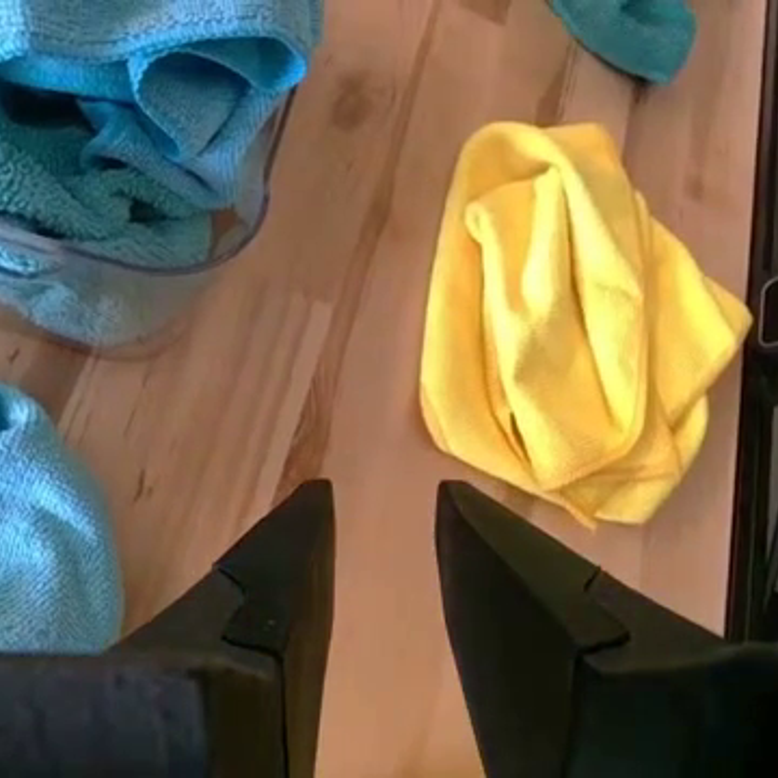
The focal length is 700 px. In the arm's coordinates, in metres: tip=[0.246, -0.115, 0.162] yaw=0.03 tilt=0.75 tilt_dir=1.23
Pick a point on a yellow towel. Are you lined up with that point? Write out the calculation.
Yellow towel: pixel (586, 333)
Spot straight below the gripper: (215, 592)
Offset right in the picture ≈ 0.164 m
Offset up in the picture ≈ 0.117 m
Picture right, in the arm's axes = (cos(yaw), sin(yaw)) = (cos(0.03), sin(0.03)) = (1.000, 0.030)
Picture up, in the arm's axes = (-sin(yaw), cos(yaw)) = (-0.030, 1.000)
Move = offset right × picture right + offset up × picture up = 0.164 × (1.000, 0.030) + 0.117 × (-0.030, 1.000) = (0.160, 0.122) m
Target = tip + move = (0.246, -0.115) + (0.160, 0.122) = (0.406, 0.007) m
Length of the move = √(0.160² + 0.122²) = 0.201 m
Lined up (within 0.02 m)? 0.201 ≥ 0.02, so no
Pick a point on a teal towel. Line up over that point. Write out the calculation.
Teal towel: pixel (658, 39)
Spot straight below the gripper: (215, 592)
Offset right in the picture ≈ 0.241 m
Offset up in the picture ≈ 0.316 m
Picture right, in the arm's axes = (cos(yaw), sin(yaw)) = (cos(0.03), sin(0.03)) = (1.000, 0.030)
Picture up, in the arm's axes = (-sin(yaw), cos(yaw)) = (-0.030, 1.000)
Move = offset right × picture right + offset up × picture up = 0.241 × (1.000, 0.030) + 0.316 × (-0.030, 1.000) = (0.232, 0.323) m
Target = tip + move = (0.246, -0.115) + (0.232, 0.323) = (0.478, 0.208) m
Length of the move = √(0.232² + 0.323²) = 0.398 m
Lined up to begin with (within 0.02 m)? 0.398 ≥ 0.02, so no
